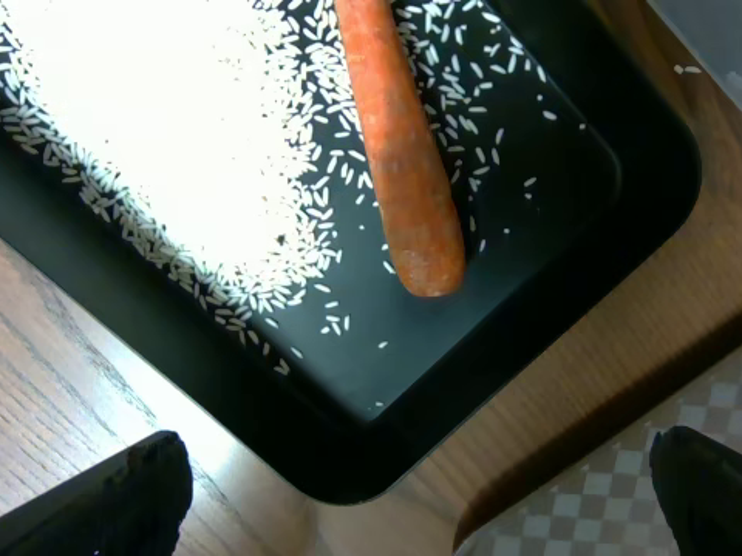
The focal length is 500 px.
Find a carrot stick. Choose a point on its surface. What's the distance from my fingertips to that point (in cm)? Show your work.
Where the fingertips would meet: at (413, 456), depth ≈ 9.5 cm
Carrot stick: at (411, 187), depth ≈ 18.0 cm
Forward = object depth - fingertip depth = 18.0 - 9.5 = 8.5 cm
Right of the fingertips ≈ -0.1 cm
Down from the fingertips ≈ -6.6 cm
Straight-line distance = √(forward² + right² + down²) = √(8.5² + (-0.1)² + (-6.6)²) = 10.8 cm
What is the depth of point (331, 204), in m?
0.201
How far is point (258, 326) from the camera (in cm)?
21.0
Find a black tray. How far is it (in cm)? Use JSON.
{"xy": [306, 416], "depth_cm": 21.6}
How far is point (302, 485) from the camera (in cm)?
18.3
